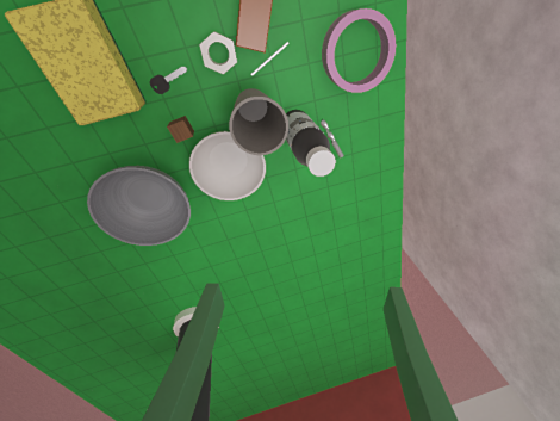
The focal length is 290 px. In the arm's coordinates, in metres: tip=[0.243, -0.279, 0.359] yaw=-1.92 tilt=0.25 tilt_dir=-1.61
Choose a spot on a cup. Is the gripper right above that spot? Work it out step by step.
Cup: pixel (257, 123)
Spot straight below the gripper: (251, 116)
Offset right in the image ≈ 0.007 m
Offset up in the image ≈ -0.007 m
Image right, in the arm's axes = (cos(yaw), sin(yaw)) = (cos(-1.92), sin(-1.92)) = (-0.342, -0.940)
Image up, in the arm's axes = (-sin(yaw), cos(yaw)) = (0.940, -0.342)
Move = offset right × image right + offset up × image up = 0.007 × (-0.342, -0.940) + (-0.007) × (0.940, -0.342) = (-0.009, -0.004) m
New position = tip + move = (0.243, -0.279) + (-0.009, -0.004) = (0.234, -0.283) m
Length of the move = √((-0.009)² + (-0.004)²) = 0.010 m
Lined up (within 0.02 m)? 0.010 < 0.02, so yes
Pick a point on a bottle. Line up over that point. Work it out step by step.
Bottle: pixel (309, 143)
Spot straight below the gripper: (251, 116)
Offset right in the image ≈ 0.055 m
Offset up in the image ≈ -0.002 m
Image right, in the arm's axes = (cos(yaw), sin(yaw)) = (cos(-1.92), sin(-1.92)) = (-0.342, -0.940)
Image up, in the arm's axes = (-sin(yaw), cos(yaw)) = (0.940, -0.342)
Move = offset right × image right + offset up × image up = 0.055 × (-0.342, -0.940) + (-0.002) × (0.940, -0.342) = (-0.021, -0.051) m
New position = tip + move = (0.243, -0.279) + (-0.021, -0.051) = (0.222, -0.330) m
Length of the move = √((-0.021)² + (-0.051)²) = 0.055 m
Lined up already (within 0.02 m)? 0.055 ≥ 0.02, so no
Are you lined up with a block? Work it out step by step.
Block: pixel (180, 129)
Spot straight below the gripper: (251, 116)
Offset right in the image ≈ -0.095 m
Offset up in the image ≈ -0.008 m
Image right, in the arm's axes = (cos(yaw), sin(yaw)) = (cos(-1.92), sin(-1.92)) = (-0.342, -0.940)
Image up, in the arm's axes = (-sin(yaw), cos(yaw)) = (0.940, -0.342)
Move = offset right × image right + offset up × image up = -0.095 × (-0.342, -0.940) + (-0.008) × (0.940, -0.342) = (0.025, 0.092) m
New position = tip + move = (0.243, -0.279) + (0.025, 0.092) = (0.268, -0.187) m
Length of the move = √(0.025² + 0.092²) = 0.095 m
Lined up (within 0.02 m)? 0.095 ≥ 0.02, so no
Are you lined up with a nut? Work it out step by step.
Nut: pixel (210, 60)
Spot straight below the gripper: (251, 116)
Offset right in the image ≈ -0.045 m
Offset up in the image ≈ 0.072 m
Image right, in the arm's axes = (cos(yaw), sin(yaw)) = (cos(-1.92), sin(-1.92)) = (-0.342, -0.940)
Image up, in the arm's axes = (-sin(yaw), cos(yaw)) = (0.940, -0.342)
Move = offset right × image right + offset up × image up = -0.045 × (-0.342, -0.940) + 0.072 × (0.940, -0.342) = (0.083, 0.018) m
New position = tip + move = (0.243, -0.279) + (0.083, 0.018) = (0.326, -0.261) m
Length of the move = √(0.083² + 0.018²) = 0.085 m
Lined up (within 0.02 m)? 0.085 ≥ 0.02, so no
